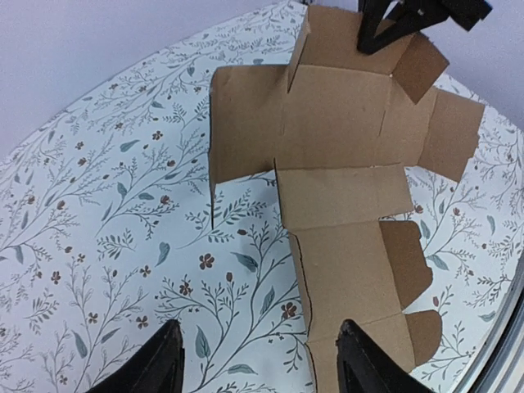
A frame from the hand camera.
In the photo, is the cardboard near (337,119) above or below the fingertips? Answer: above
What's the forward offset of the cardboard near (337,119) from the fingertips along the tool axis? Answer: 196 mm
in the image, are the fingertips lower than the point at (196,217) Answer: yes
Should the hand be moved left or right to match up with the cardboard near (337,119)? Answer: right
